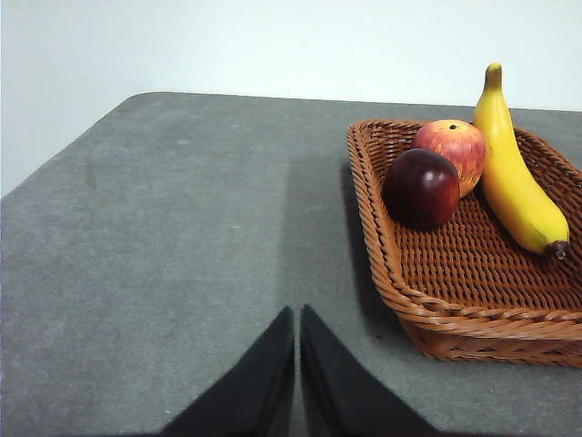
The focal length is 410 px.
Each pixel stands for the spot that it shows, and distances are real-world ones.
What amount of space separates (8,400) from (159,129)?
0.401 metres

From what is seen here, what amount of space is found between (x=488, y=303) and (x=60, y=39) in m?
0.699

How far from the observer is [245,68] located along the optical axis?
2.184 ft

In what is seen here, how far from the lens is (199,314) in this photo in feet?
0.906

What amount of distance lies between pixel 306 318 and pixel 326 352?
2.2 cm

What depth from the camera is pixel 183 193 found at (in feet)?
1.344

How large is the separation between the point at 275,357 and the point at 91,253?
11.09 inches

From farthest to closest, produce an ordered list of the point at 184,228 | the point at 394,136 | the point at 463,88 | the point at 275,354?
the point at 463,88 > the point at 394,136 > the point at 184,228 > the point at 275,354

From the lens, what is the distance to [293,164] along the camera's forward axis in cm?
47.5

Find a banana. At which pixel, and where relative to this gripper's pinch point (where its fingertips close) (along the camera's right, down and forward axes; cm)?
[514,177], offset (18.6, -6.5, 23.7)

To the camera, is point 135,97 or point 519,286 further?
point 135,97

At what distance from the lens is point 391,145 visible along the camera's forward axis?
43.8cm

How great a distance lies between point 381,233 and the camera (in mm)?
257

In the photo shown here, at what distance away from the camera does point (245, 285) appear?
0.302 metres

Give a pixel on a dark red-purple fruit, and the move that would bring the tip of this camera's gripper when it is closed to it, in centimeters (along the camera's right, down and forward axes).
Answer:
(420, 188), offset (9.6, -5.4, 20.5)

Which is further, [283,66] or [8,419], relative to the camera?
[283,66]

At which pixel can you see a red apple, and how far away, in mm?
(452, 147), 363 mm

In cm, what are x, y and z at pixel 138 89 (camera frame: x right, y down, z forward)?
(-26.2, -21.3, 68.2)

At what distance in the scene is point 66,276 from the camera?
0.991 ft

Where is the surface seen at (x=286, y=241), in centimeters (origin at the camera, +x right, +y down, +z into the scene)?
(-0.9, 1.9, 35.0)
